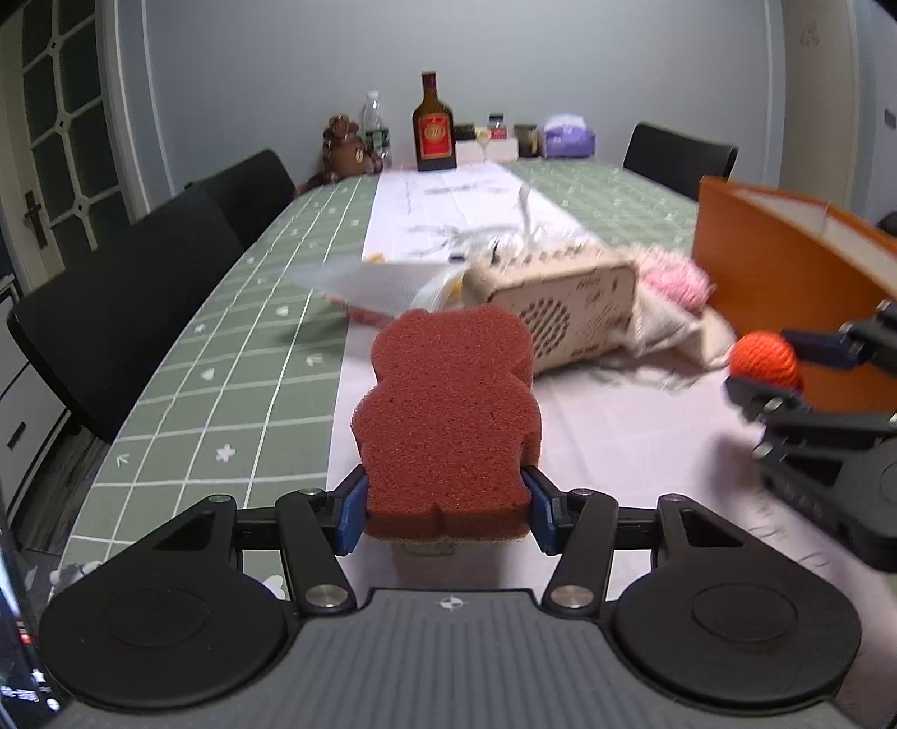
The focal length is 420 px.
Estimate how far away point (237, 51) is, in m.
0.771
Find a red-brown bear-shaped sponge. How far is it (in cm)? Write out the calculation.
Pixel: (447, 429)
Edges: (354, 432), (540, 419)
Apparent size = √((540 - 354)² + (432 - 419)²) = 186 px
Actual size ≈ 6.9 cm
Distance from the camera = focal length × actual size / apparent size = 420 × 6.9 / 186 = 15.6 cm
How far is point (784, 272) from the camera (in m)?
0.225
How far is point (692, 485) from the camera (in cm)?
19.6
